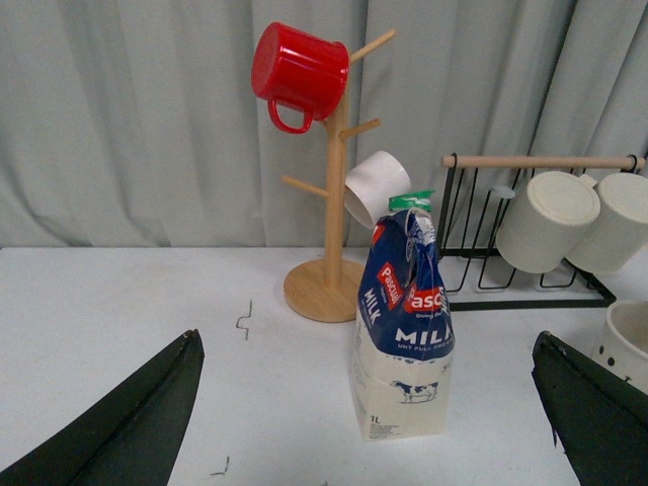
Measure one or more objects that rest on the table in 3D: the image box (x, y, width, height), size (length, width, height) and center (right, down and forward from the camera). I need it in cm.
milk carton: [350, 209, 105, 231]; [9.4, 5.6, 20.7]; [5.4, 7.8, 32.0] cm

